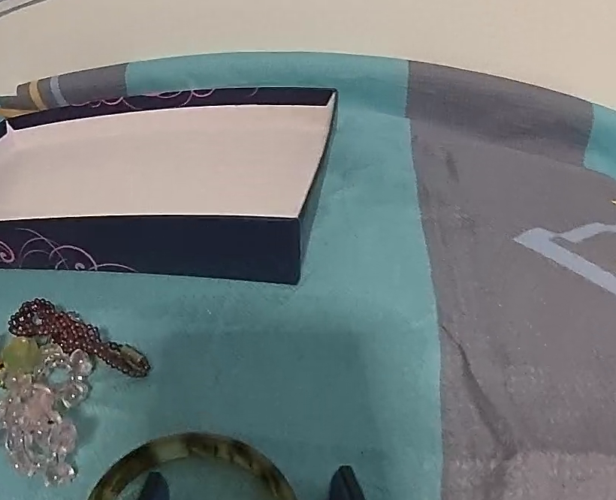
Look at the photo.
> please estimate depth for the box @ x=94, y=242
Its depth is about 7.5 in.
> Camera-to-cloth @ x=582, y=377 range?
The depth is 5.9 in.
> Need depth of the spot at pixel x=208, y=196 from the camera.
9.9 in from the camera.
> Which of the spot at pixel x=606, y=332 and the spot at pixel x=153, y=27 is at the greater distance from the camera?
The spot at pixel x=153, y=27 lies farther out.
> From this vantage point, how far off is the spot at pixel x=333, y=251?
Estimated at 8.3 in.
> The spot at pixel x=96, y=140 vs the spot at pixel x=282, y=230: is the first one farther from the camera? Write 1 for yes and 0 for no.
1
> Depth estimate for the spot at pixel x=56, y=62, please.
Maybe 16.4 in.
